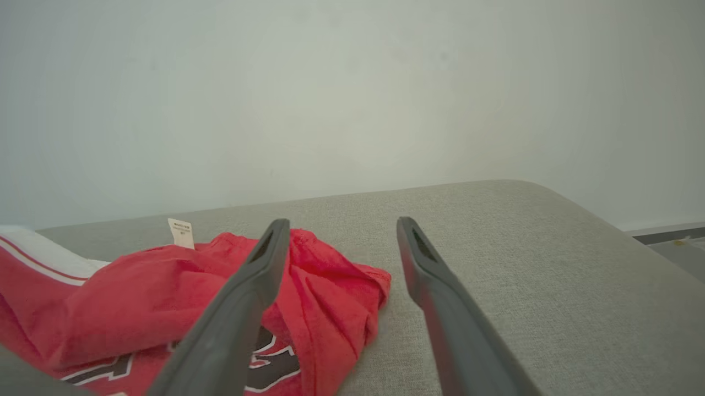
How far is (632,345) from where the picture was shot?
0.190m

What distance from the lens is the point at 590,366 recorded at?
0.592ft

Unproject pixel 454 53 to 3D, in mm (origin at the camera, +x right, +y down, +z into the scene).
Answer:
(199, -329, 527)

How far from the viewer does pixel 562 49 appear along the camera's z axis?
0.523 m

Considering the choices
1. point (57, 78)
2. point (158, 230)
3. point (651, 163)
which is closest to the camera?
point (158, 230)

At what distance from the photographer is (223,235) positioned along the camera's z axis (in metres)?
0.326

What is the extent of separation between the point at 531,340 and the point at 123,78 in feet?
2.599

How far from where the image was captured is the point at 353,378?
0.188 m

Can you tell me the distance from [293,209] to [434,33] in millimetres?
434

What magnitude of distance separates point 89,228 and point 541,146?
0.912 m

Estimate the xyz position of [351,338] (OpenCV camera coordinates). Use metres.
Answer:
(-0.002, 0.080, 0.179)

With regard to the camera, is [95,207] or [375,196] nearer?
[375,196]

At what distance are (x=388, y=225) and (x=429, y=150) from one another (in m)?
0.337

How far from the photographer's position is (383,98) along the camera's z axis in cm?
56.3

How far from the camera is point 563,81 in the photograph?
0.551 metres

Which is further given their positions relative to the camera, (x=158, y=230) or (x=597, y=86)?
(x=597, y=86)

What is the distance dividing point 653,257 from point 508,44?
45.9 cm

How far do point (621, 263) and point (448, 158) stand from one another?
406 mm

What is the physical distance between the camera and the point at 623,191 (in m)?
0.668

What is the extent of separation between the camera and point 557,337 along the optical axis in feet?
0.660

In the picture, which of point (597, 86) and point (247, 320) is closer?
point (247, 320)

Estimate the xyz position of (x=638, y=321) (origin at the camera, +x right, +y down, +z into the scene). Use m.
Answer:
(0.231, 0.083, 0.207)

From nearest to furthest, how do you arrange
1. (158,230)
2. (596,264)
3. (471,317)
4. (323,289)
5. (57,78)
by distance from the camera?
(471,317) → (323,289) → (596,264) → (158,230) → (57,78)
